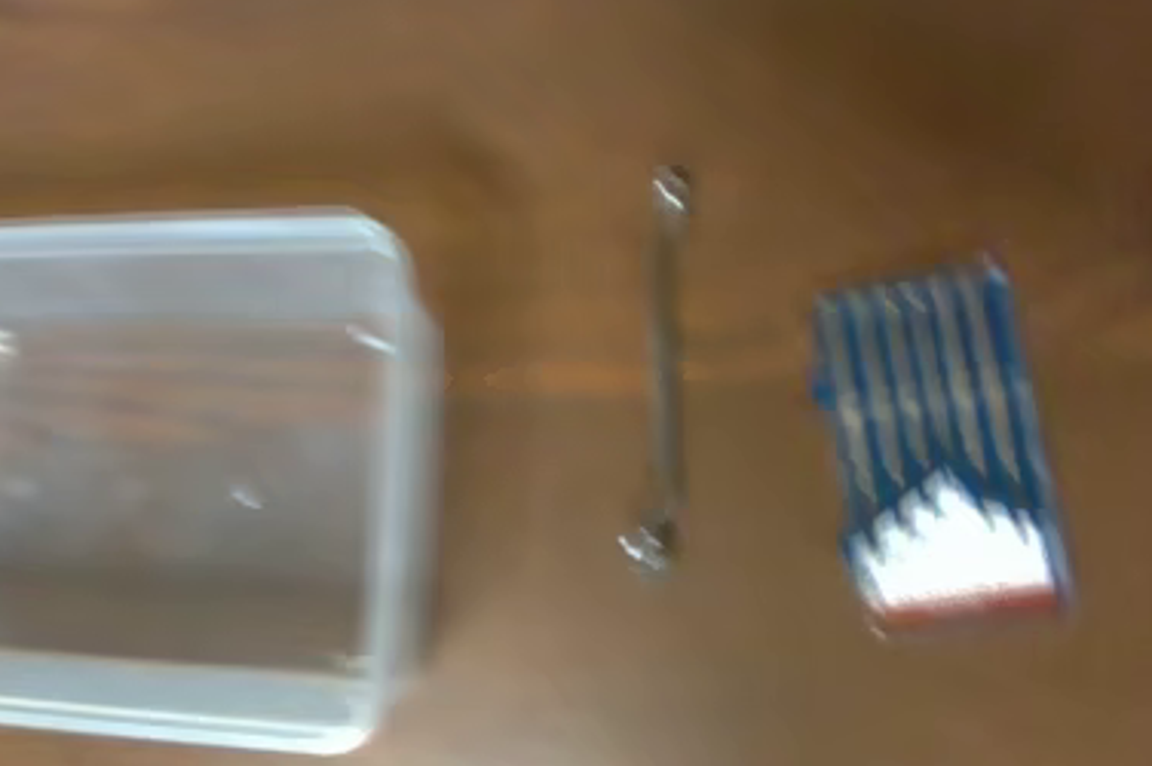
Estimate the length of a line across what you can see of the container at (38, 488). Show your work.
Physical span ~ 18.8 cm
Edges: (28, 725), (49, 223)
Span in pixels = sqrt((49 - 28)**2 + (725 - 223)**2) = 502 px
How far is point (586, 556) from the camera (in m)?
0.413
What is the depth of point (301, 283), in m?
0.408
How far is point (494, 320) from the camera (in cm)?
42.9
